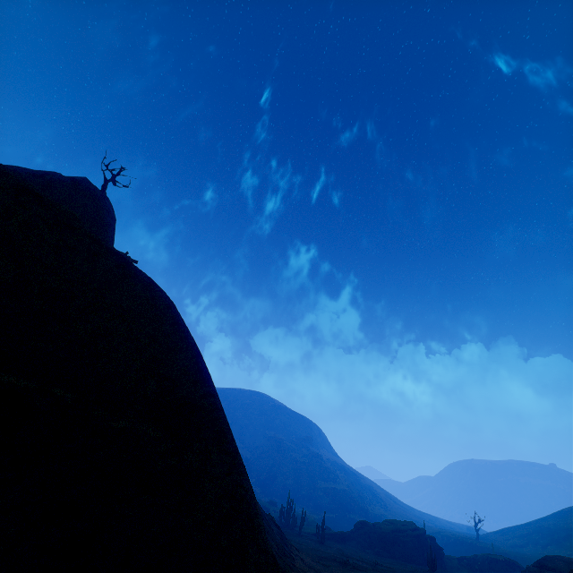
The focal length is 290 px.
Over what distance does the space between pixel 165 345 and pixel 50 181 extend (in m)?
14.5

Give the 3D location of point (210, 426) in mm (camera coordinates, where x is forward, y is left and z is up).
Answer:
(10602, 2799, -5185)

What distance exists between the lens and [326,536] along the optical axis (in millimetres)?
48969

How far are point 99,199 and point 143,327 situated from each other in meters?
14.6

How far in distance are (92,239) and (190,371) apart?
752 cm

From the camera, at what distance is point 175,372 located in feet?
38.7

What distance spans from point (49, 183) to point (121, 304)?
473 inches

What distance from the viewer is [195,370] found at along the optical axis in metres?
12.6

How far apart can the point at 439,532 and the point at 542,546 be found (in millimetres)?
22516

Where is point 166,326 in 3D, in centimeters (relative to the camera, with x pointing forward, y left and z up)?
(1285, 540, -179)

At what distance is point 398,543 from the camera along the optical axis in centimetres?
4594

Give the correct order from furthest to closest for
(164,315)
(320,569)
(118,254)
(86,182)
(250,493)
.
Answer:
(320,569) > (86,182) > (118,254) > (164,315) > (250,493)

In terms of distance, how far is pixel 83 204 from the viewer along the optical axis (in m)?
19.1

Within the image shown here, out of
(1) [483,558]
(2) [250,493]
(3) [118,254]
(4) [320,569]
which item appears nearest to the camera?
(2) [250,493]

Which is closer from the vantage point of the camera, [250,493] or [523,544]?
[250,493]

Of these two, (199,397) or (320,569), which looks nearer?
(199,397)

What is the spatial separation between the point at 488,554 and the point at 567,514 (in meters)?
53.3

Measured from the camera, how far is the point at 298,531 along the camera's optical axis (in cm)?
5138

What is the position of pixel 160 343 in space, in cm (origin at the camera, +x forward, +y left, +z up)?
(1208, 530, -240)

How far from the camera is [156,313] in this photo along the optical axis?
12828 millimetres

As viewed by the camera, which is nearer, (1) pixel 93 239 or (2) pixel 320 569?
(1) pixel 93 239

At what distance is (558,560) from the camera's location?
30188mm

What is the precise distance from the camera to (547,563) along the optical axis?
99.0ft
